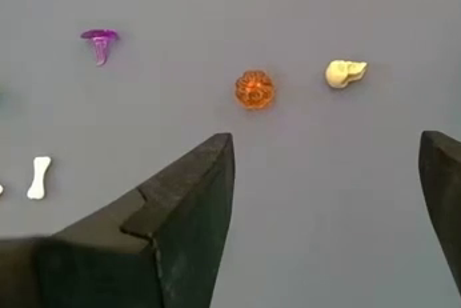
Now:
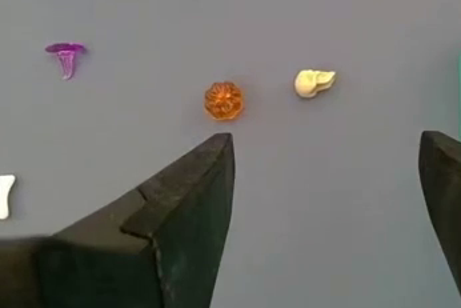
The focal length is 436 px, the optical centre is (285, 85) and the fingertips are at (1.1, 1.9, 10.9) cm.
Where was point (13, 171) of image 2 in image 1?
[49, 153]
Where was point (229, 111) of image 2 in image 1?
[259, 100]
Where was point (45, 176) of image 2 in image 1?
[79, 159]
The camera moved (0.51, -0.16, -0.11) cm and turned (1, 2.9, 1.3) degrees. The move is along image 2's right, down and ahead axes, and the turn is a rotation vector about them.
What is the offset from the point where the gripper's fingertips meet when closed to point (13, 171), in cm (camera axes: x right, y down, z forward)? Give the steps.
Same point in image 1: (49, 153)
Lens distortion: small
Corrected for the turn = (49, 153) rotated by (-1, -2.9, -1.3) degrees = (21, 169)
Parallax in x = 21 - 13 = 8 px, too small to triangulate
Estimated depth ≈ 25.9 cm
Right of the camera = (x - centre x) × depth / focal length = (13 - 285) × 25.9 / 436 = -16.2 cm
Down from the camera = (y - centre y) × depth / focal length = (171 - 85) × 25.9 / 436 = 5.1 cm
From the fingertips = (right, down, depth) - fingertips = (-16.2, 5.1, 25.9) - (1.1, 1.9, 10.9) = (-17.3, 3.2, 15.0) cm
Between the fingers? no
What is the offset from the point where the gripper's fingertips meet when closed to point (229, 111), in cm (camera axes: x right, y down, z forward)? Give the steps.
Same point in image 1: (259, 100)
Lens distortion: small
Corrected for the turn = (259, 100) rotated by (-1, -2.9, -1.3) degrees = (237, 109)
Parallax in x = 237 - 229 = 8 px, too small to triangulate
Estimated depth ≈ 25.7 cm
Right of the camera = (x - centre x) × depth / focal length = (229 - 285) × 25.7 / 436 = -3.3 cm
Down from the camera = (y - centre y) × depth / focal length = (111 - 85) × 25.7 / 436 = 1.5 cm
From the fingertips = (right, down, depth) - fingertips = (-3.3, 1.5, 25.7) - (1.1, 1.9, 10.9) = (-4.4, -0.4, 14.8) cm
Between the fingers? no
